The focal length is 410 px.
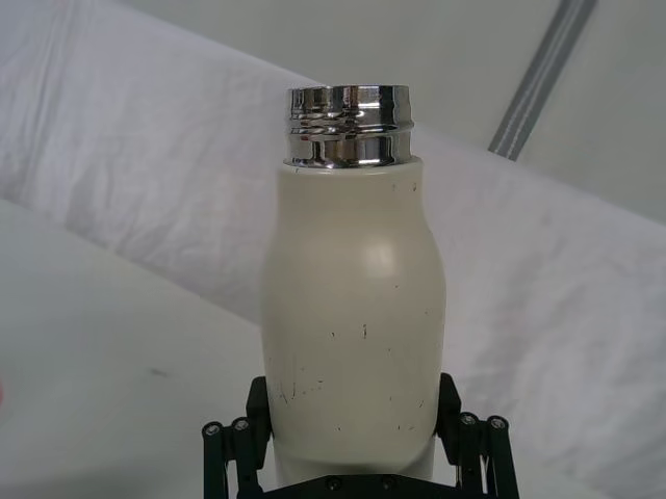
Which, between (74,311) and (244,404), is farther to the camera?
(74,311)

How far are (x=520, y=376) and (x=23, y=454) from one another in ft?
1.71

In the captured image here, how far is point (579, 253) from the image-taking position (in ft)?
1.62

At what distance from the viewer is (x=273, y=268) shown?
0.428 ft

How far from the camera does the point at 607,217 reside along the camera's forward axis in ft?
1.58

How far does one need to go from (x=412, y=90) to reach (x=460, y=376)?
1.593ft

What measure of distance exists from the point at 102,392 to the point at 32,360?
64mm

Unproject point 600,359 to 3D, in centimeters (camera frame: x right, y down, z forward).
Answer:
(33.2, 13.0, 50.9)

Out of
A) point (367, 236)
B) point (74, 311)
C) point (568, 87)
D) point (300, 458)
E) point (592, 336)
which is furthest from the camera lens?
point (568, 87)

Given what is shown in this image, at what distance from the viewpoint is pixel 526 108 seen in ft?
2.25

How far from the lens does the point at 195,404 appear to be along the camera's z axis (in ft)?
1.16

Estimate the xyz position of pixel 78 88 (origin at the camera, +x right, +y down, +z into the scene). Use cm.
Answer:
(-37.2, -24.1, 58.5)

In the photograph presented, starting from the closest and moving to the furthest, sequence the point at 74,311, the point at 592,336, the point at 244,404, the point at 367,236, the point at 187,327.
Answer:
the point at 367,236, the point at 244,404, the point at 74,311, the point at 187,327, the point at 592,336

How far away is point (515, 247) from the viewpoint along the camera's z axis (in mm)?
506

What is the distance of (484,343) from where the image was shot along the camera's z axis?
535 millimetres

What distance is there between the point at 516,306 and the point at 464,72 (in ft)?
1.37

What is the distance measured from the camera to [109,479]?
262 mm

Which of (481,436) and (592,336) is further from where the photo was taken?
(592,336)

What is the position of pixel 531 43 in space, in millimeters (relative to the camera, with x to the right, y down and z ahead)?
(321, -352, 669)

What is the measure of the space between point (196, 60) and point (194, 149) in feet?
0.38

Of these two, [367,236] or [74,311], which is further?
[74,311]

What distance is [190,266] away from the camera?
0.60 m

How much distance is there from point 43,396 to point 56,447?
51 mm
